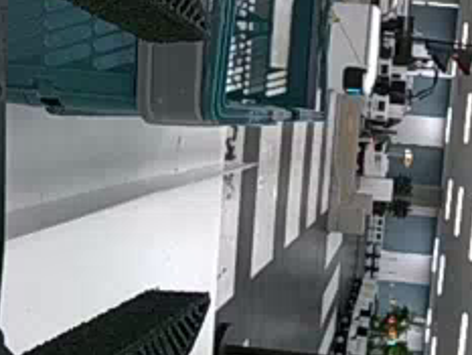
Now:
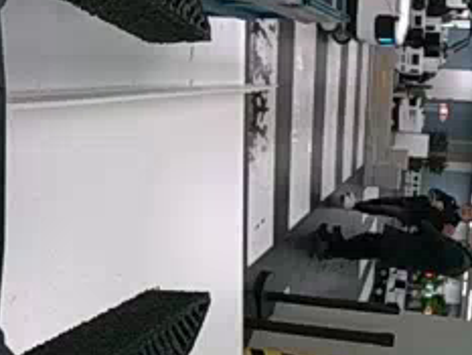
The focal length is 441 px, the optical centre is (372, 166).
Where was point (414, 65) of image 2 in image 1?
[379, 112]
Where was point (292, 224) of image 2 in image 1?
[254, 272]
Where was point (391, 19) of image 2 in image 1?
[360, 71]
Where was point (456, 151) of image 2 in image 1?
[420, 195]
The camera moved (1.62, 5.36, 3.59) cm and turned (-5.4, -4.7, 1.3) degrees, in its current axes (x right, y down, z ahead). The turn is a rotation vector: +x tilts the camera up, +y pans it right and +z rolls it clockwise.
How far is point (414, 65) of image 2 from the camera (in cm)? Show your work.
In image 1: (379, 112)
Lens distortion: small
Corrected for the turn = (379, 112) rotated by (5.4, 4.7, -1.3) degrees = (414, 68)
Disparity in y = 68 − 65 = 3 px, too small to triangulate
Estimated depth ≈ 931.2 cm
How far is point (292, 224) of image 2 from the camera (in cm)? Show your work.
In image 1: (254, 272)
Lens distortion: small
Corrected for the turn = (254, 272) rotated by (5.4, 4.7, -1.3) degrees = (296, 230)
Disparity in y = 230 − 224 = 6 px, too small to triangulate
Estimated depth ≈ 339.7 cm
